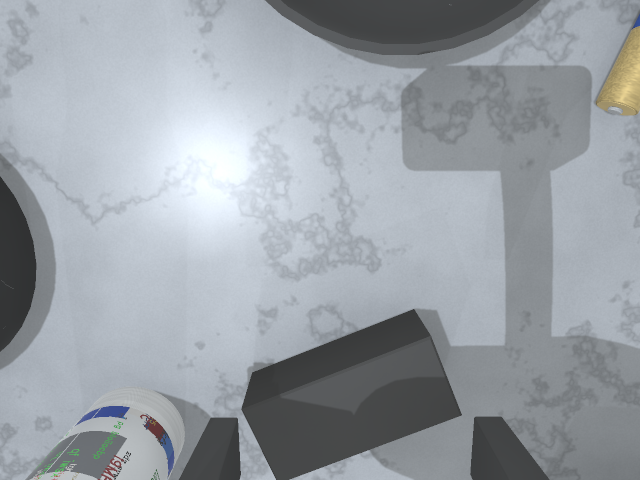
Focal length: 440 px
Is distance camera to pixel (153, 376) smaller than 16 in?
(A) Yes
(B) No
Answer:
(A) Yes
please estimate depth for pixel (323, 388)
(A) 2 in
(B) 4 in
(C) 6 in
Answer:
(C) 6 in
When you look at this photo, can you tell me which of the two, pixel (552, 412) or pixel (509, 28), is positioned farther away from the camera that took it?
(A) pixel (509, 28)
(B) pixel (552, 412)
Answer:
(B) pixel (552, 412)
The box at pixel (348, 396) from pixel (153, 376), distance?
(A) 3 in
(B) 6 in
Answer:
(A) 3 in
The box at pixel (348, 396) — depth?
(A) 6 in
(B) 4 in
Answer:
(A) 6 in
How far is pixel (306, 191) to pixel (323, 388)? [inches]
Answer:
3 in
